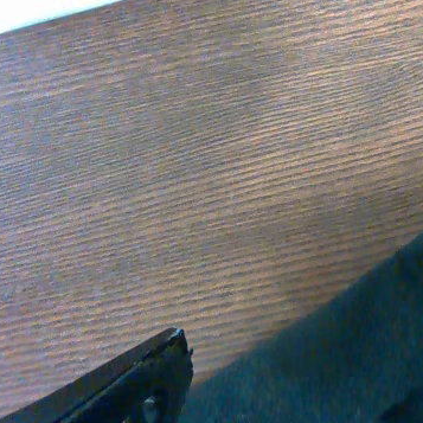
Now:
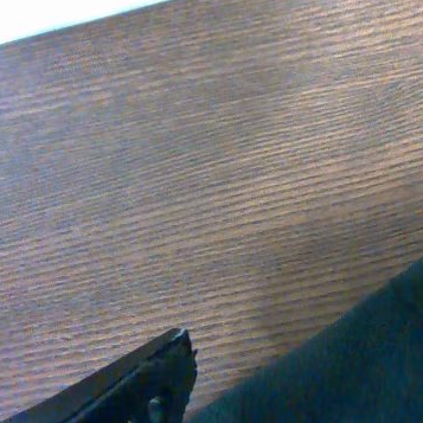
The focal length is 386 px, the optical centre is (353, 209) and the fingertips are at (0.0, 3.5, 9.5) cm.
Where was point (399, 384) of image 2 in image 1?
[403, 346]
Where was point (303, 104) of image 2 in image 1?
[309, 85]
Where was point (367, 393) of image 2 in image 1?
[374, 356]
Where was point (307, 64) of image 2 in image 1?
[312, 46]
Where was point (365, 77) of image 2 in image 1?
[368, 59]
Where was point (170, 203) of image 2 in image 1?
[184, 179]
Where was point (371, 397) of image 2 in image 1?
[377, 359]
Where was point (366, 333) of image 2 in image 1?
[372, 301]
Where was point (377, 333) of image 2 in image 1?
[382, 301]
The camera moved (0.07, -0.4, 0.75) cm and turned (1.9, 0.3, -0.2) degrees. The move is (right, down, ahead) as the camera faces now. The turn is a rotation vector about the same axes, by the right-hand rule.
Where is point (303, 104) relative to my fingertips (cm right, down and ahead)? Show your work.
Same point in image 1: (309, 85)
Lens distortion: small
Corrected for the turn = (309, 85) rotated by (-1.9, -0.3, 0.2) degrees = (308, 99)
Shift in x = 308 - 303 = 5 px, too small to triangulate
Estimated depth ~ 13.2 cm
Right of the camera = (x - centre x) * depth / focal length = (303 - 353) * 13.2 / 386 = -1.7 cm
Down from the camera = (y - centre y) * depth / focal length = (104 - 209) * 13.2 / 386 = -3.6 cm
From the fingertips = (right, down, depth) - fingertips = (-1.7, -3.6, 13.2) - (0.0, 3.5, 9.5) = (-1.7, -7.1, 3.7) cm
Would closing now pinch that exact spot? no
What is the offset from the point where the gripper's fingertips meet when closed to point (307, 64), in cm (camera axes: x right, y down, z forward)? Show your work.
Same point in image 1: (312, 46)
Lens distortion: small
Corrected for the turn = (312, 46) rotated by (-1.9, -0.3, 0.2) degrees = (311, 61)
Shift in x = 311 - 307 = 4 px, too small to triangulate
Estimated depth ~ 13.6 cm
Right of the camera = (x - centre x) * depth / focal length = (307 - 353) * 13.6 / 386 = -1.6 cm
Down from the camera = (y - centre y) * depth / focal length = (64 - 209) * 13.6 / 386 = -5.1 cm
From the fingertips = (right, down, depth) - fingertips = (-1.6, -5.1, 13.6) - (0.0, 3.5, 9.5) = (-1.6, -8.6, 4.1) cm
Would closing now pinch that exact spot? no
